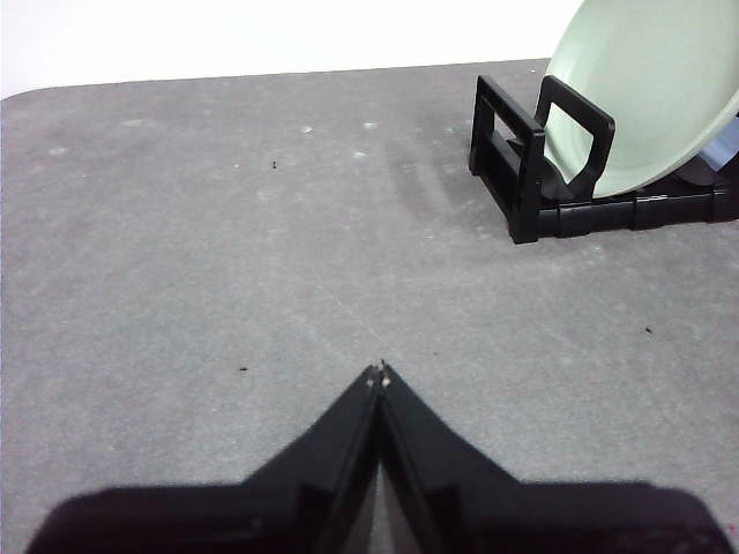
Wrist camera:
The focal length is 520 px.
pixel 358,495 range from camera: 0.10 m
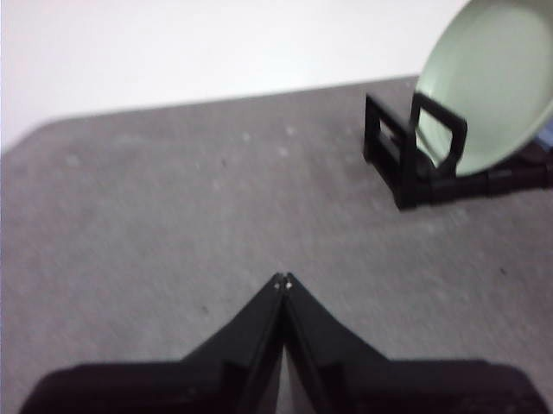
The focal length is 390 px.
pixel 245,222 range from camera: 0.37 m
